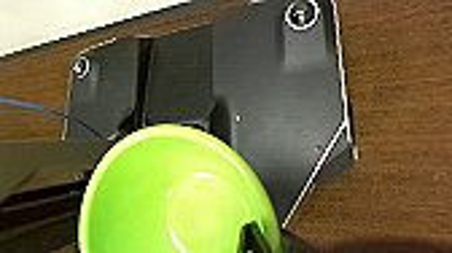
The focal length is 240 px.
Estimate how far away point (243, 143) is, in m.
0.430
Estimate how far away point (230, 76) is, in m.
0.460
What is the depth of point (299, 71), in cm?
41.5
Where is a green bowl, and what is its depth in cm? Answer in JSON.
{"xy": [178, 195], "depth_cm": 17.7}
